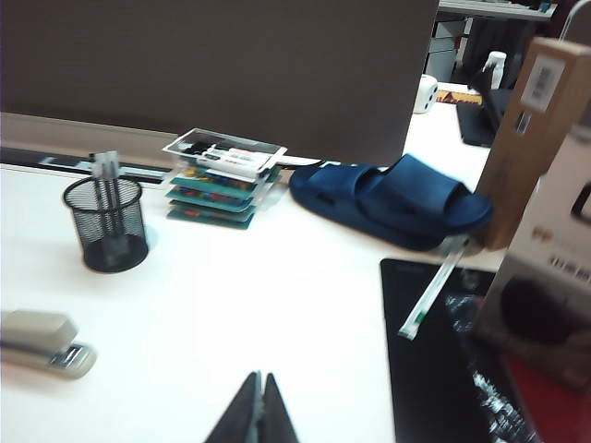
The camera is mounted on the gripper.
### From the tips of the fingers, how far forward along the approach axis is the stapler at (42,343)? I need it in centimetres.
21.0

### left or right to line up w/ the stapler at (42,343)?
left

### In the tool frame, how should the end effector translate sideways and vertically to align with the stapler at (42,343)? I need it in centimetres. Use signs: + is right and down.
-23.8, 22.5

